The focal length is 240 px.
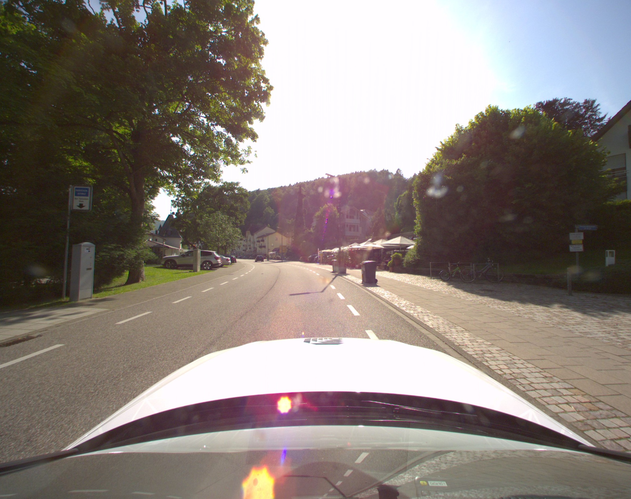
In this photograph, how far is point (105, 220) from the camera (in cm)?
901

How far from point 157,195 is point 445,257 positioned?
743 inches

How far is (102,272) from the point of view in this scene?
29.1 ft

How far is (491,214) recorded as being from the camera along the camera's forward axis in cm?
1306

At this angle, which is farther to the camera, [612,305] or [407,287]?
[407,287]

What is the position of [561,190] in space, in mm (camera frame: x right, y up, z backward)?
(12132, 2844, -11852)

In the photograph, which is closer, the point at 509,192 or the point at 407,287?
the point at 407,287

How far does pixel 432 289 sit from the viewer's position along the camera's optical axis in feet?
30.2

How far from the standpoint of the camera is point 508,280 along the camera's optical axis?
10.3 metres

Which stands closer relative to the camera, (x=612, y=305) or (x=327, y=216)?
(x=612, y=305)

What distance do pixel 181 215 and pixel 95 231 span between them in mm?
64507

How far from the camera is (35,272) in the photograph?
6.89m

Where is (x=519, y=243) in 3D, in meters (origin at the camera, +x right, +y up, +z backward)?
(10.53, 0.23, -12.48)

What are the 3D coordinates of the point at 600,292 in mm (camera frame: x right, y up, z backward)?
(8986, -1387, -7566)

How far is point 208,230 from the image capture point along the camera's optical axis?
2733cm

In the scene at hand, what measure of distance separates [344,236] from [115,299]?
54.5m

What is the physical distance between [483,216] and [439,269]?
142 inches

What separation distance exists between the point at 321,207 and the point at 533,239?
1828 inches

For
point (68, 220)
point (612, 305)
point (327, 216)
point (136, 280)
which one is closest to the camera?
point (612, 305)

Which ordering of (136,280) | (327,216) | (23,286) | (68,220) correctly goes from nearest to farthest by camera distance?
(23,286)
(68,220)
(136,280)
(327,216)

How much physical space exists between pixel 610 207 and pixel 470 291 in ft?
55.9

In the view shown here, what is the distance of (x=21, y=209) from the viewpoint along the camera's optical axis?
6.75 m

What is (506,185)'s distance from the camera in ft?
42.9
